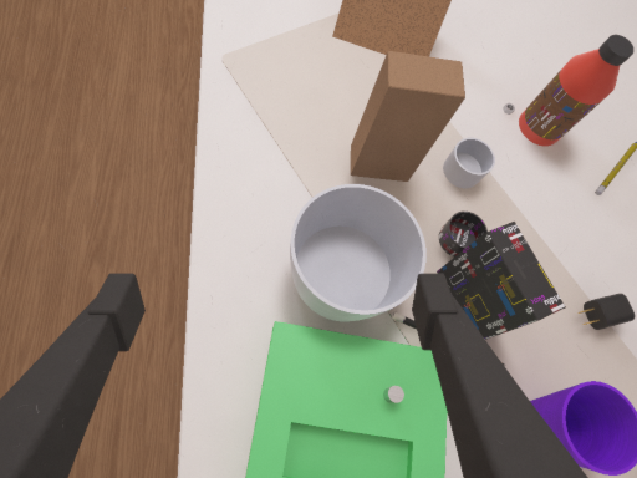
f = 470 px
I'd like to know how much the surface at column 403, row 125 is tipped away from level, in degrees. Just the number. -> 90
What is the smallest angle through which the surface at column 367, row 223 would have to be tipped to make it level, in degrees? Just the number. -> 81
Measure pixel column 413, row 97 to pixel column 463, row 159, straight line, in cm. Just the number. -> 18.3
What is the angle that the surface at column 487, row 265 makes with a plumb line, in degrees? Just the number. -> 0
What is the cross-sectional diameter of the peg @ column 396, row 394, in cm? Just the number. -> 1.5
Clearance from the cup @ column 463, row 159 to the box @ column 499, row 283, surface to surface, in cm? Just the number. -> 9.5
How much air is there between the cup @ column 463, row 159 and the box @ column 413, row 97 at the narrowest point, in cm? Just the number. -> 4.4
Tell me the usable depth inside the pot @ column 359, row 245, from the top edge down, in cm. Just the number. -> 7.5
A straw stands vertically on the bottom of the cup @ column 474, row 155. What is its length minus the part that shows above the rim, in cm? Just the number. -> 2.8
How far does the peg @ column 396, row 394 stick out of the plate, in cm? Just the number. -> 1.6
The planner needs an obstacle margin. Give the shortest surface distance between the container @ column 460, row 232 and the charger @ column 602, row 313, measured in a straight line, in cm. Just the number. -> 12.8
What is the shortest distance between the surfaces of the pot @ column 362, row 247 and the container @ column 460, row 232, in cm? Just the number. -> 6.0
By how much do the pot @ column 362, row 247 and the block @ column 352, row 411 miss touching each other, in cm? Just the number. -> 1.2
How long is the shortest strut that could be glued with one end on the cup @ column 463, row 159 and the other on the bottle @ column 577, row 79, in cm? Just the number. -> 8.9
